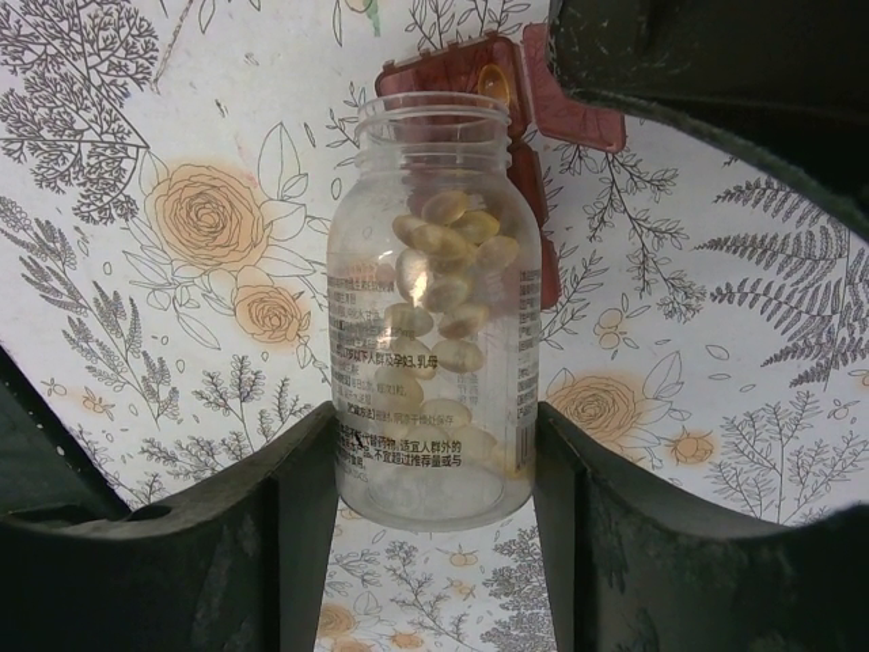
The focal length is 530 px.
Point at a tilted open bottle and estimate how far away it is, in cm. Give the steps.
Location: (370, 356)
Opposite edges: (433, 91), (433, 530)
Size in pixels = 530 − 91 = 439 px
True size ≈ 9.3 cm
Distance from the camera = focal length × true size ÷ size in pixels = 530 × 9.3 ÷ 439 = 11.2 cm
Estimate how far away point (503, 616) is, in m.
0.33
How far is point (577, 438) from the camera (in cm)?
10.2
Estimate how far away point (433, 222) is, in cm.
10.6
